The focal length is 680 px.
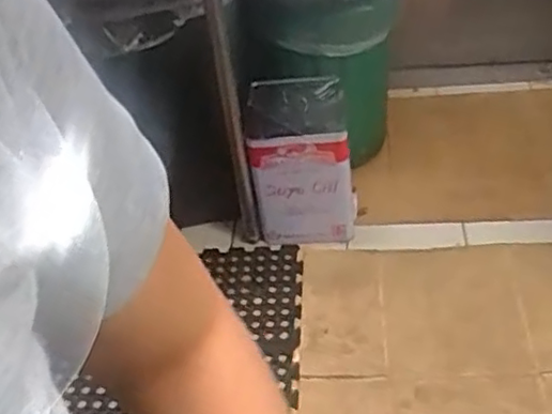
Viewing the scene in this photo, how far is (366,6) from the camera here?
4.783 feet

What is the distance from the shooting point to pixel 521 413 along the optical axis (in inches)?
52.19

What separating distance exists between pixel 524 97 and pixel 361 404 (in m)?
1.07

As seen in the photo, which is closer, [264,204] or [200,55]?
[200,55]

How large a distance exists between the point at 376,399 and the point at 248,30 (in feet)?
3.05

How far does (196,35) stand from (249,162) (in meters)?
0.31

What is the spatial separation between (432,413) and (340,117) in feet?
2.27

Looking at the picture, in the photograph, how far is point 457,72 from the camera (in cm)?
225.5

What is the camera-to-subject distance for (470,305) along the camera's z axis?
148.3 centimetres

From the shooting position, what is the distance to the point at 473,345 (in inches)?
55.83

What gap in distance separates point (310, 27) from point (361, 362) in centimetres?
77.1

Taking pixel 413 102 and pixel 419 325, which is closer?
pixel 419 325

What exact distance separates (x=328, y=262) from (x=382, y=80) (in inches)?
18.02

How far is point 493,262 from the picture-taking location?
5.077 feet

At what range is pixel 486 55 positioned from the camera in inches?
86.84

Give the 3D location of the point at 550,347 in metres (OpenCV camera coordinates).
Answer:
(0.559, 0.285, 1.395)

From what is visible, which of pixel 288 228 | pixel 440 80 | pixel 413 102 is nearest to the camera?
pixel 288 228

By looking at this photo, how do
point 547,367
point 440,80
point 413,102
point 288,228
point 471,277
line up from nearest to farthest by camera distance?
point 547,367 → point 471,277 → point 288,228 → point 413,102 → point 440,80

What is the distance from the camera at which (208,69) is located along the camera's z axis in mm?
1487

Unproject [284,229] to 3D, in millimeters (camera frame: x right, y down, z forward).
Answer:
(21, 54, 1696)

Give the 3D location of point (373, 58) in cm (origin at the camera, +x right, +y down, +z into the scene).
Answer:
(22.9, -34.8, 157.4)

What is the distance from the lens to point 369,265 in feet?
5.41

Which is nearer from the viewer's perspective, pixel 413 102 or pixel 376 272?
pixel 376 272
